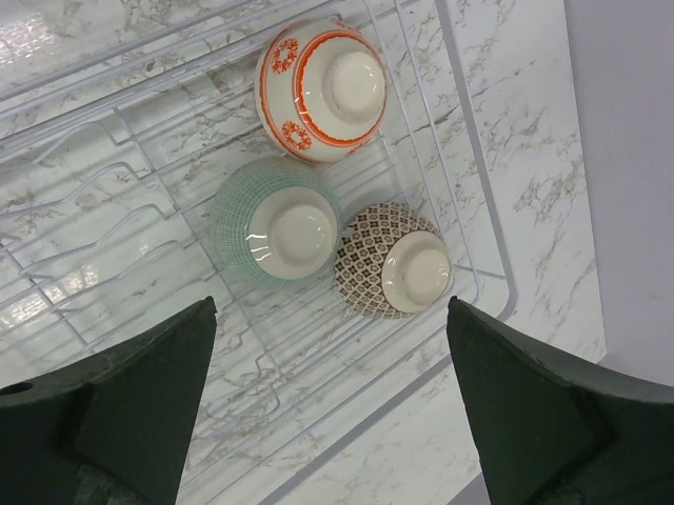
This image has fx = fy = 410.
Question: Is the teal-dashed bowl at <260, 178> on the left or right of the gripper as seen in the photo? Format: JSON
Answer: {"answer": "left"}

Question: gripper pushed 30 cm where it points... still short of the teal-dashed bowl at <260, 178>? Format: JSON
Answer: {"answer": false}

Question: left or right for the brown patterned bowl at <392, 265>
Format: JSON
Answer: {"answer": "right"}

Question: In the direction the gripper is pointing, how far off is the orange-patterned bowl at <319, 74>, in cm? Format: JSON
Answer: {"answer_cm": 20.3}

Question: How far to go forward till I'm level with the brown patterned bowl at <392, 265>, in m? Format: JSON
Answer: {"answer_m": 0.137}

